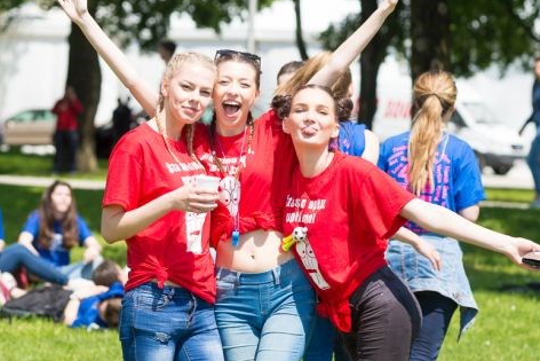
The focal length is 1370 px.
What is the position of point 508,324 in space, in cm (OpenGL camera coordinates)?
(189, -114, -1091)

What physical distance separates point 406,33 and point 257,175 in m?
28.0

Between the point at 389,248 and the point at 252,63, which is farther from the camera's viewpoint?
the point at 389,248

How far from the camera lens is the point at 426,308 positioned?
6.26 metres

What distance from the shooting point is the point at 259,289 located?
17.4 ft

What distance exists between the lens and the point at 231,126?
537 centimetres

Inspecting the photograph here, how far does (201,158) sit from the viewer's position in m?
5.30

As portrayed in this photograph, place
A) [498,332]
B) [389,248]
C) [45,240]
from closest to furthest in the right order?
[389,248] < [498,332] < [45,240]

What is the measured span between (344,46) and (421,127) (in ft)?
2.64

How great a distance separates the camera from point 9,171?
29.6 metres

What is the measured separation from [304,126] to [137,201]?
0.70 metres

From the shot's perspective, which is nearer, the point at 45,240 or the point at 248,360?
the point at 248,360

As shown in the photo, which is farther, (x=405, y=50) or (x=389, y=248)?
(x=405, y=50)

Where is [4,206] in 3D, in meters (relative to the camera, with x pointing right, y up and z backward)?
(-3.77, -0.37, -19.50)

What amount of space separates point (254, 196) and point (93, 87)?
27.4m

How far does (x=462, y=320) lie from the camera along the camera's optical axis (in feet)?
21.5

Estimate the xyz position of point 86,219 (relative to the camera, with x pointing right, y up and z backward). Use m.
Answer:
(-2.43, -0.52, -18.24)

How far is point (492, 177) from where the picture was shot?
39.4 metres

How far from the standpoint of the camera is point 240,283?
5.31m

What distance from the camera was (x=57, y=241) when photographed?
41.3 feet

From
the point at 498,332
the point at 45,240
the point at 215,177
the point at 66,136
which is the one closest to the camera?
the point at 215,177

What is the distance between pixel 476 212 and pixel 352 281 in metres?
1.22

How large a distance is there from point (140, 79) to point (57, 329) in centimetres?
499
